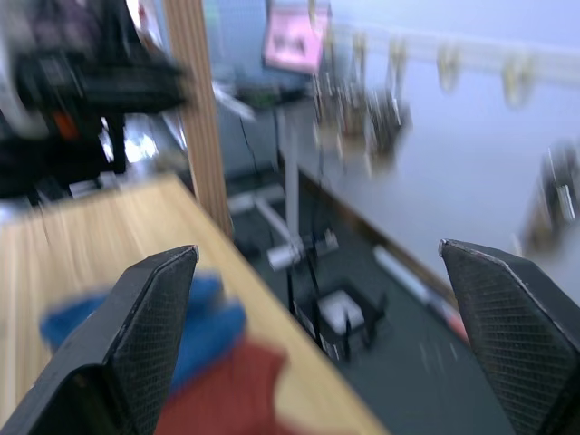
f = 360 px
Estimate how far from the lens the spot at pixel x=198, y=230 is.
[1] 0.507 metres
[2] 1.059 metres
1
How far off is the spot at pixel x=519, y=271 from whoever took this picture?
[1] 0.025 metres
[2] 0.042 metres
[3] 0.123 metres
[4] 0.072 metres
4
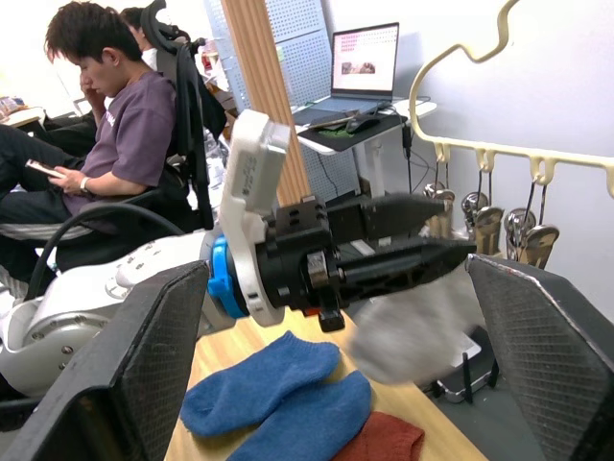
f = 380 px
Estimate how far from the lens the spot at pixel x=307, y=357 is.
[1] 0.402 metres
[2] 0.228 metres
1
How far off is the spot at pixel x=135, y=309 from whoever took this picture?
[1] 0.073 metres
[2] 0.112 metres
1
